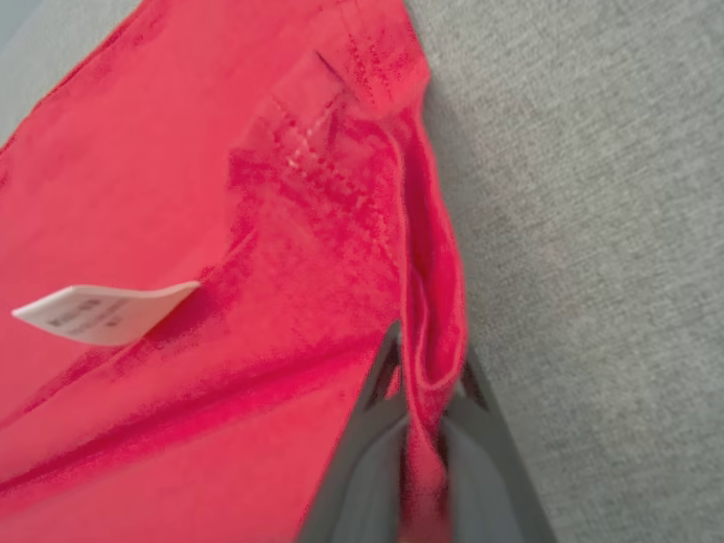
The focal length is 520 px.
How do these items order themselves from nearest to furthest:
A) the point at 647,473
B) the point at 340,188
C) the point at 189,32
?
the point at 647,473 < the point at 340,188 < the point at 189,32

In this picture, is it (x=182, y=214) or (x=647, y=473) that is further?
(x=182, y=214)

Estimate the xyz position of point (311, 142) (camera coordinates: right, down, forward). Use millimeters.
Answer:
(-14, -36, 147)

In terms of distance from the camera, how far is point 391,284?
5.07 inches

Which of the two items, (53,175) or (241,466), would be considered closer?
(241,466)

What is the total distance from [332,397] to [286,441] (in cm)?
1.8

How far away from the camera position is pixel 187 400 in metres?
0.159

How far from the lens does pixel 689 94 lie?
0.102 meters

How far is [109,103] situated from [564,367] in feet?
0.698

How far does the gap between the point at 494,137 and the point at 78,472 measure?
0.176 metres

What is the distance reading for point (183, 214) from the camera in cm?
18.3

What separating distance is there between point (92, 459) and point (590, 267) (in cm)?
17.3

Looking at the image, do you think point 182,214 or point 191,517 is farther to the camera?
point 182,214

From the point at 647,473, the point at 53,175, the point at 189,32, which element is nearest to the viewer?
the point at 647,473

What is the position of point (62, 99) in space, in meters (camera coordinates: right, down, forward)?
(-0.138, -0.079, 0.249)

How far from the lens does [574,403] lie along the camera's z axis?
0.106 m

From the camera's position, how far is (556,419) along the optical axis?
0.351ft

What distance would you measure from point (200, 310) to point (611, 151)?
12.4cm

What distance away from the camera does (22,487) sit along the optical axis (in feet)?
0.656

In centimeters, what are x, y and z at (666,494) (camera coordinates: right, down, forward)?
(6.0, 4.4, 9.5)

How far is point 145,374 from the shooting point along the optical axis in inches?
6.68

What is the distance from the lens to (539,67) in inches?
4.79

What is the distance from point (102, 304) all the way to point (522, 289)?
12.3cm
